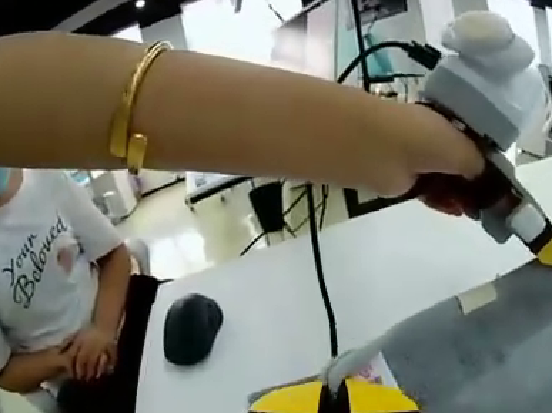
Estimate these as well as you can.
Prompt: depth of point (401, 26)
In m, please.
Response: 3.709 m

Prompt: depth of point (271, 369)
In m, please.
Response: 0.242 m

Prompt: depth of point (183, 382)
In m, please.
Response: 0.254 m

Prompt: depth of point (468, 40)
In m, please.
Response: 0.128 m

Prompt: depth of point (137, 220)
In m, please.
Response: 3.663 m

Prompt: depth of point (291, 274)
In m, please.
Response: 0.367 m

